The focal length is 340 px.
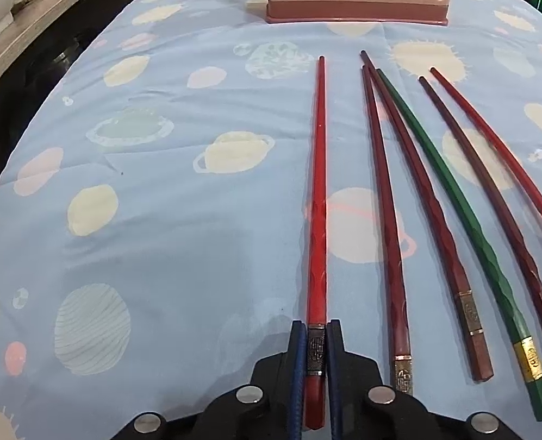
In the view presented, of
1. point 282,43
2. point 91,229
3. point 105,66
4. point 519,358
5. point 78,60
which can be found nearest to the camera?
point 519,358

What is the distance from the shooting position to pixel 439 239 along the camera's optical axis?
0.465 ft

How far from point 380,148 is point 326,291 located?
0.088 metres

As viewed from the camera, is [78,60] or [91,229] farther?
[78,60]

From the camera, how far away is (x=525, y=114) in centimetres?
18.9

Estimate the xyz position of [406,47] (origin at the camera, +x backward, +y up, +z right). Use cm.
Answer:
(-23.8, 14.8, 10.9)

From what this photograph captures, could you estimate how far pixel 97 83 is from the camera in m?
0.255

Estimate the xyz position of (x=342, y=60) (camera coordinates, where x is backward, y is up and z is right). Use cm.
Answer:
(-23.1, 12.3, 5.1)

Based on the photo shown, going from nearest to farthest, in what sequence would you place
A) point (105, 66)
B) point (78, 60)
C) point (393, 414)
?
point (393, 414) → point (105, 66) → point (78, 60)

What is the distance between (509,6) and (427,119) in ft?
1.321

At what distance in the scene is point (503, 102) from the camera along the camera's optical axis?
0.197m

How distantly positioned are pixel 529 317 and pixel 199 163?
18.9cm

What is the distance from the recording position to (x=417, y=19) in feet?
0.871

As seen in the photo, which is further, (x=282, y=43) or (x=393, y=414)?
(x=282, y=43)

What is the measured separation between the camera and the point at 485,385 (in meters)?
0.104

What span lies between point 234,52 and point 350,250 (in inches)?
7.70

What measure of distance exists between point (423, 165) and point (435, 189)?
0.050 feet

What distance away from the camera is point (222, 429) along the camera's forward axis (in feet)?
0.199

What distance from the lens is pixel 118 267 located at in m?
0.154

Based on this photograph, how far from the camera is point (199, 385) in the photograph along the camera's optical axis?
0.121 meters

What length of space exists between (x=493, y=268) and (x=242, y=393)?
126 millimetres

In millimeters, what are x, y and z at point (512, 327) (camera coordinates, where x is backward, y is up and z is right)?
(-113, -47, 105)

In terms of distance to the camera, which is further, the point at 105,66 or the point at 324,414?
the point at 105,66
